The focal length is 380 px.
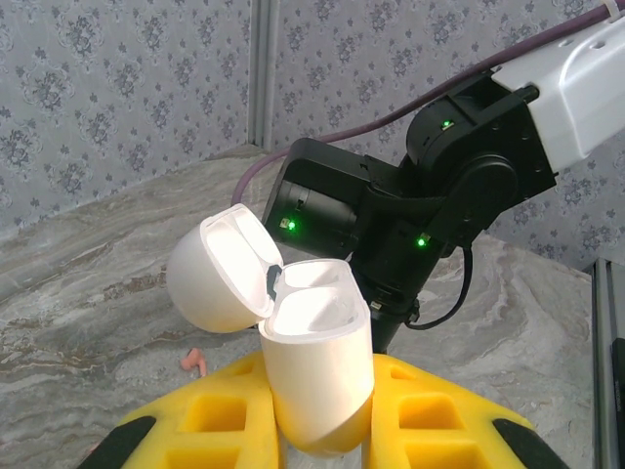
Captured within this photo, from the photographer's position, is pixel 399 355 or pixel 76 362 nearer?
pixel 76 362

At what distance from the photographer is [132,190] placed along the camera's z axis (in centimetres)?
63.8

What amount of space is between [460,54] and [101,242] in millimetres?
628

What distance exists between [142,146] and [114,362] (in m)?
0.422

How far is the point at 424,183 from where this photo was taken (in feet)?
0.714

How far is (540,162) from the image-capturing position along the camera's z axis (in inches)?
8.17

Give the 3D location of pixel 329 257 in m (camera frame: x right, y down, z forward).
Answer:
(0.008, 0.015, 0.253)

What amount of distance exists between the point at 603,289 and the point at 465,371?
319 mm

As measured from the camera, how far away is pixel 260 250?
0.304 feet

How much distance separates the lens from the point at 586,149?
20.7cm

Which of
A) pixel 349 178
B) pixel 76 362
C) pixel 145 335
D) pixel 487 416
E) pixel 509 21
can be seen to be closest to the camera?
pixel 487 416

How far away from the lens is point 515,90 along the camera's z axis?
0.202 m

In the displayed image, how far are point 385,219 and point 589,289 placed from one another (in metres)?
0.495

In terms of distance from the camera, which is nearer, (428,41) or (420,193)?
(420,193)

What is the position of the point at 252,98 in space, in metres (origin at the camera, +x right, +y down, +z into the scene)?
(-0.145, -0.307, 0.858)

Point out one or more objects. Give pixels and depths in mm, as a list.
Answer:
- charging case [318, 351]: 64 mm

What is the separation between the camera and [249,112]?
0.875m

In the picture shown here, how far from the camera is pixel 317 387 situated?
0.215 feet
